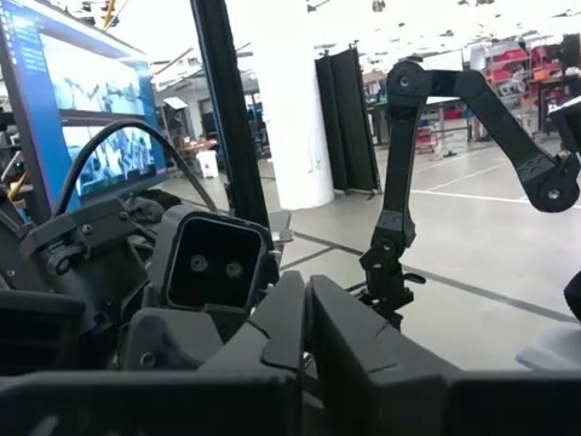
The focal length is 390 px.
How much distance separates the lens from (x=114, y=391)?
3.4 centimetres

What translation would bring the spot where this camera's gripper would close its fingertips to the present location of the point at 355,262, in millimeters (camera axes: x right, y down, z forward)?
(494, 324, 2968)

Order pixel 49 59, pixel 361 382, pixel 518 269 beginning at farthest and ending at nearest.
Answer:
pixel 518 269 → pixel 49 59 → pixel 361 382

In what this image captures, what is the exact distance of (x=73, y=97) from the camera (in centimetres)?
77.7

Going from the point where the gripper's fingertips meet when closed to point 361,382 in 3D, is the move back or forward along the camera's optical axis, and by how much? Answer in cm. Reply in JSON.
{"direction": "back", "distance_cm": 4.7}

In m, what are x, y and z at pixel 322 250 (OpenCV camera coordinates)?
(0.274, 0.279, 3.435)

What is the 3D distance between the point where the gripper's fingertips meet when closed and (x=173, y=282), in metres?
0.089

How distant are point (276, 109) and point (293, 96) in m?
0.249

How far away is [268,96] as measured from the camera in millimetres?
4566

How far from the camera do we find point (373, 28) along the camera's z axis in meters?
5.365

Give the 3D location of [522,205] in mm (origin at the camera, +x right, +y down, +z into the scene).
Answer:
(2094, -114, 3643)

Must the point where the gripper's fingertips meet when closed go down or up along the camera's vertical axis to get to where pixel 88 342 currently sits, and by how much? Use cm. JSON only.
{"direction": "down", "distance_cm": 4.8}

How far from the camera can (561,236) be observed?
114.39 inches

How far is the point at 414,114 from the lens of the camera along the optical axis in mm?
634

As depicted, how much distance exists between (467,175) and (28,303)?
213.21 inches

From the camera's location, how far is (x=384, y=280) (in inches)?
27.58

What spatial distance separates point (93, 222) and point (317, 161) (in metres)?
4.567

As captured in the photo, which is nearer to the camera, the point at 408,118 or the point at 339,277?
the point at 408,118

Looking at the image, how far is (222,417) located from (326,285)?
64 millimetres

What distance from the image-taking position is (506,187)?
424.3 cm

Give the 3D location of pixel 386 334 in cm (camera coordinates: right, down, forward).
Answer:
(1.7, 2.1, 7.1)

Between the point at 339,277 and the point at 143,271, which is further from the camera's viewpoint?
the point at 339,277

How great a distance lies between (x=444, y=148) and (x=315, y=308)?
656.3 cm

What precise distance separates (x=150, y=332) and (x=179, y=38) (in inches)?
214.99

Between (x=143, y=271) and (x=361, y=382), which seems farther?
(x=143, y=271)

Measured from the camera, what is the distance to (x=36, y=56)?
67.1cm

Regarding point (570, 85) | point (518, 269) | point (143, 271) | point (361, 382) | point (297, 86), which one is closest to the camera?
point (361, 382)
